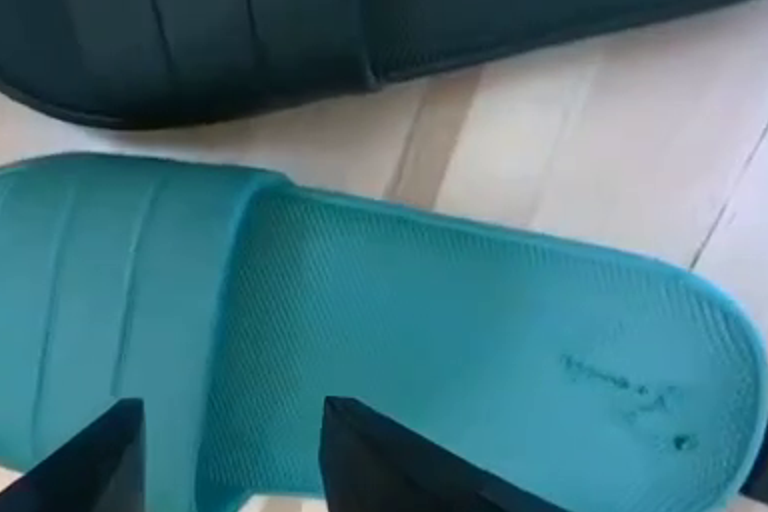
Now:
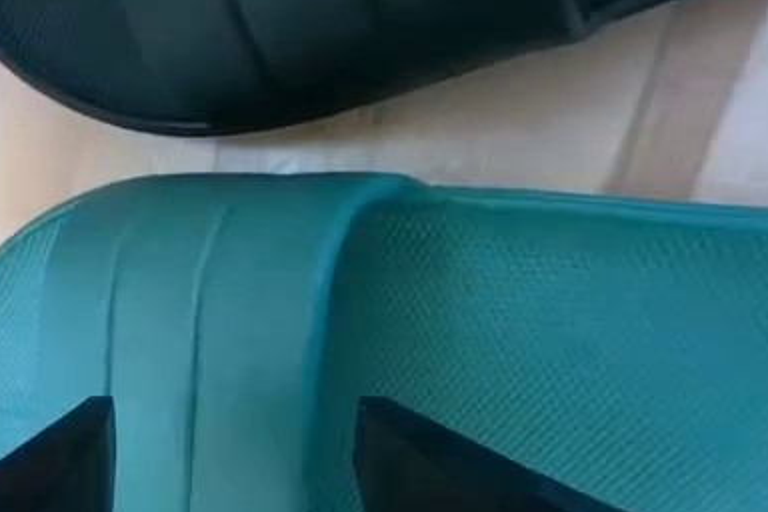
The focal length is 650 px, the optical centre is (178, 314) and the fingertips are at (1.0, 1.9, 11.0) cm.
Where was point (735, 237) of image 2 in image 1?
[478, 240]
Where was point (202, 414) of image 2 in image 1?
[130, 351]
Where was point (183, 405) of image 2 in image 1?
[115, 344]
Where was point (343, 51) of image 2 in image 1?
[231, 79]
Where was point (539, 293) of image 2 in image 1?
[361, 273]
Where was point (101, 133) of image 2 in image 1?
[21, 118]
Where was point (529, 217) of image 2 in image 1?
[358, 215]
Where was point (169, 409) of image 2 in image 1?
[102, 347]
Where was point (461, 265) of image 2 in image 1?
[311, 247]
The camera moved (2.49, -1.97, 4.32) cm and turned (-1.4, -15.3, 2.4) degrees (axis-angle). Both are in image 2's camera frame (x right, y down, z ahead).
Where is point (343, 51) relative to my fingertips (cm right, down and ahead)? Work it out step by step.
Same point in image 1: (231, 79)
Lens distortion: small
Without the rotation = (231, 79) rotated by (1.4, 15.3, -2.4) degrees = (404, 40)
Shift in x = 404 - 343 = 61 px
Pixels from centre = 404 - 178 = 226 px
Depth = (focal length · move right - pixels from centre · move ahead) / shift = (650 · 2.49 - 226 · 4.32) / 61 = (1618.5 - 976.32) / 61 = 642.18 / 61 = 10.5 cm
Right of the camera = (x - centre x) · depth / focal length = (343 - 178) · 10.5 / 650 = 2.7 cm
Down from the camera = (y - centre y) · depth / focal length = (51 - 314) · 10.5 / 650 = -4.2 cm
Offset = (right, down, depth) - fingertips = (2.7, -4.2, 10.5) - (1.0, 1.9, 11.0) = (1.7, -6.1, -0.5) cm
Would the fingertips close on that exact spot? no
